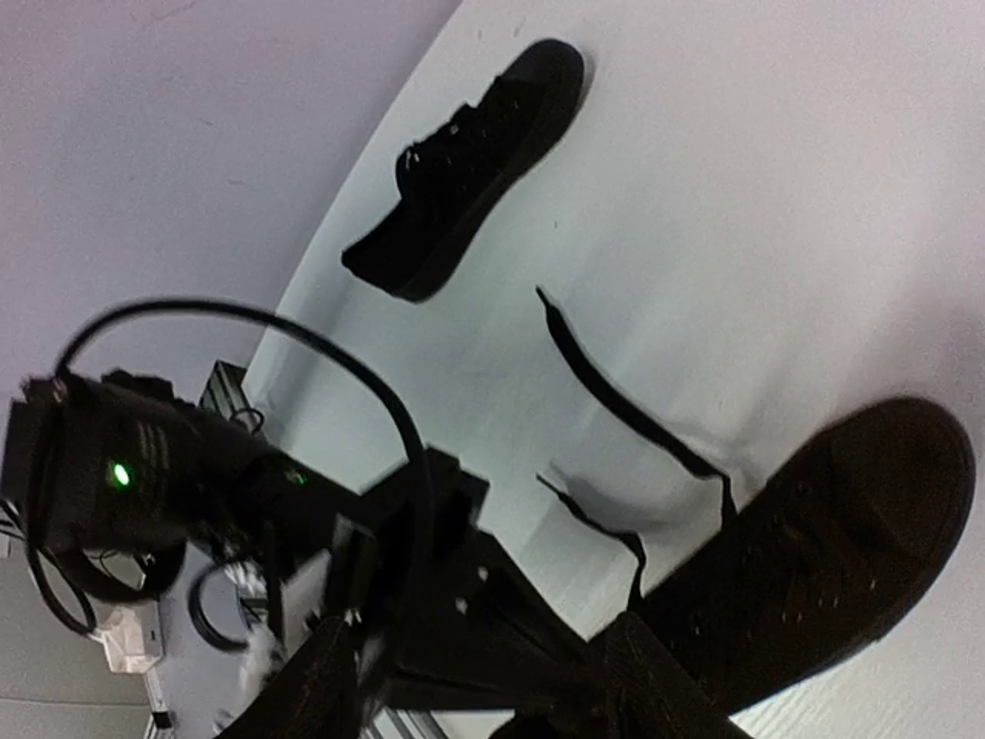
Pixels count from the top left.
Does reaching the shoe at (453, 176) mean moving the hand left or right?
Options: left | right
left
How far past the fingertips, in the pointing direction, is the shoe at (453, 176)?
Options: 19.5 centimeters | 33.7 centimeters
33.7 centimeters
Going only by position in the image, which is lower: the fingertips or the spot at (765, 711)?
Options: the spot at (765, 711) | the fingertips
the spot at (765, 711)
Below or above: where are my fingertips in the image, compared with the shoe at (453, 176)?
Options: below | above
below
